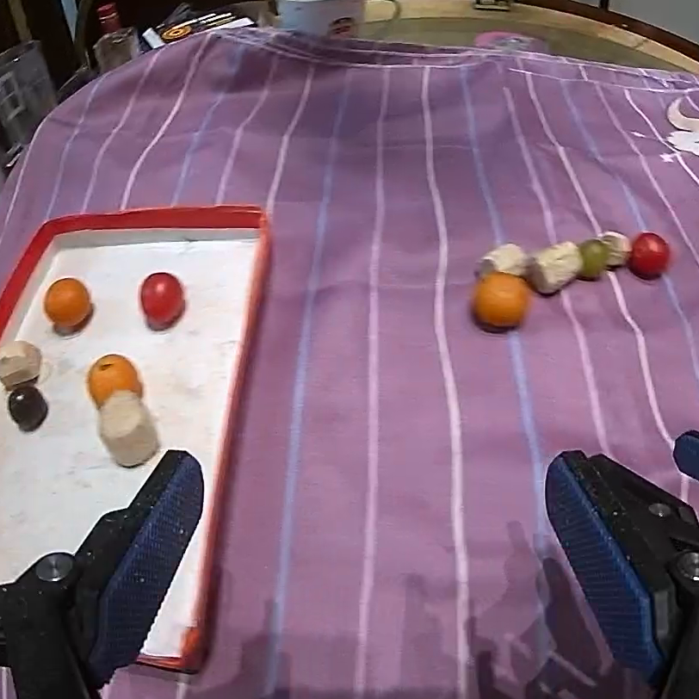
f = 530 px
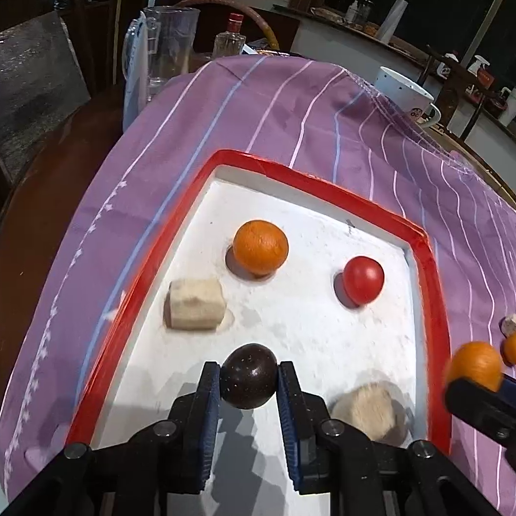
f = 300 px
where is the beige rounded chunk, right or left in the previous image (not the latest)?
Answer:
left
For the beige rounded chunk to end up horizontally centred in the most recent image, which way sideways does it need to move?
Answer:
left
